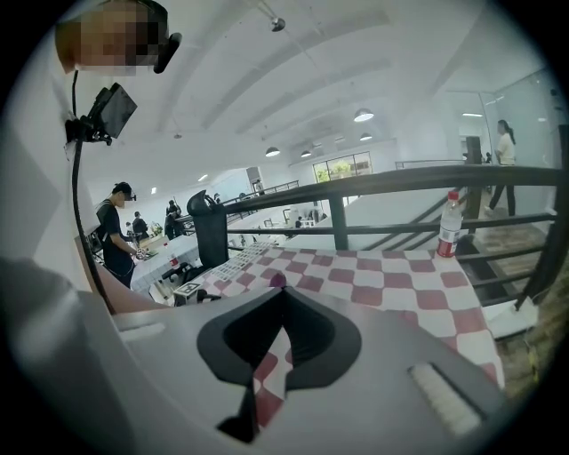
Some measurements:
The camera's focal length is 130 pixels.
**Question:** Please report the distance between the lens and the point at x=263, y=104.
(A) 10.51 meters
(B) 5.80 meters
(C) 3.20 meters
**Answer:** (C) 3.20 meters

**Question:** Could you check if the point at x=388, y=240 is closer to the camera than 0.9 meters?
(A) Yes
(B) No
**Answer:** (B) No

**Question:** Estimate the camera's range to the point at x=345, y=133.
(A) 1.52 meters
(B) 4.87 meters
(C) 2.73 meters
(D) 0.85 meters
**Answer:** (B) 4.87 meters

